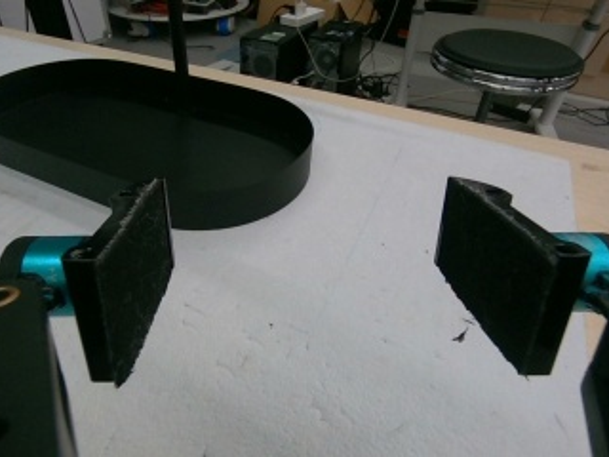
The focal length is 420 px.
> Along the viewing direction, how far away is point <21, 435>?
I'd say 4.2 cm.
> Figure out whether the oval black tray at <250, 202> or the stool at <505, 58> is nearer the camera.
Should be the oval black tray.
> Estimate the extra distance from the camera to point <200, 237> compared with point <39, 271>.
Looks like 17.1 cm.
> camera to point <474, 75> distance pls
Depth: 92.0 cm.
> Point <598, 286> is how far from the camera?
Estimated at 8.4 cm.
